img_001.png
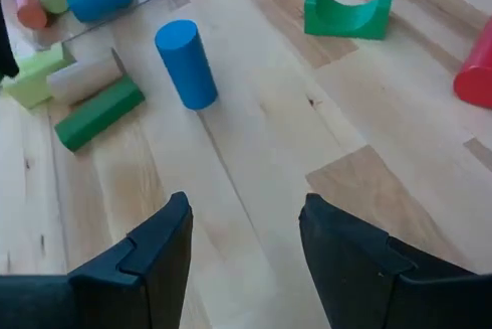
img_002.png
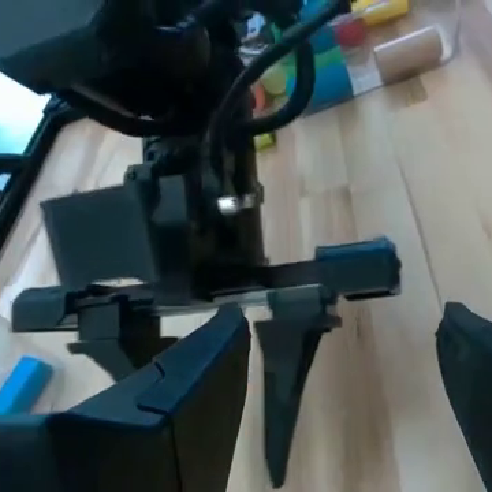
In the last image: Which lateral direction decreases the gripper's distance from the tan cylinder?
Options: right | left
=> right
